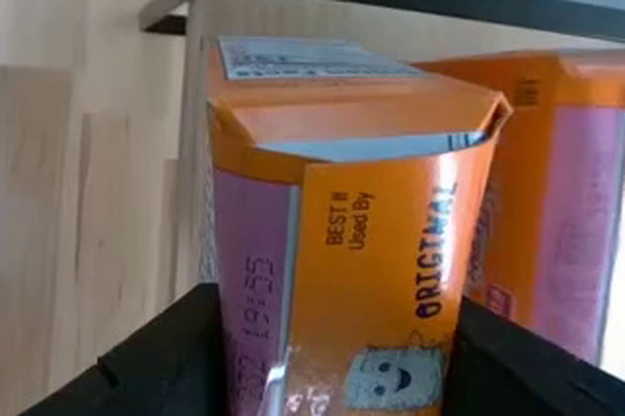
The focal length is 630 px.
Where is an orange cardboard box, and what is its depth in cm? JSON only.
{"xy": [351, 137], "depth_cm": 7.8}
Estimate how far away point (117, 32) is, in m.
0.34
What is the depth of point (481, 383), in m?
0.08
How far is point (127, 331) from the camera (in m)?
0.37
